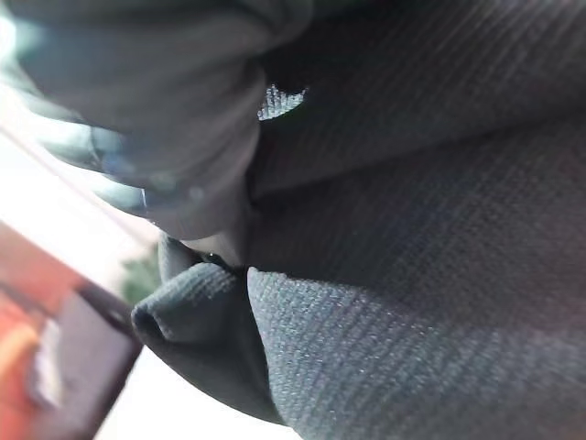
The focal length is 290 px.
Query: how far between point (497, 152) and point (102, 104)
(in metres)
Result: 0.091 m or so.
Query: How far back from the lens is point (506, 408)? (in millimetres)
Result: Close to 75 mm.
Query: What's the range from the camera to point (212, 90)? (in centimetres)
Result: That's 6.3 cm.
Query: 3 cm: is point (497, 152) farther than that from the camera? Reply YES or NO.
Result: YES
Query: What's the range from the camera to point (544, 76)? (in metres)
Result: Its depth is about 0.060 m.
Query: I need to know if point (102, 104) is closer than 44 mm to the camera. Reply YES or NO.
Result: NO
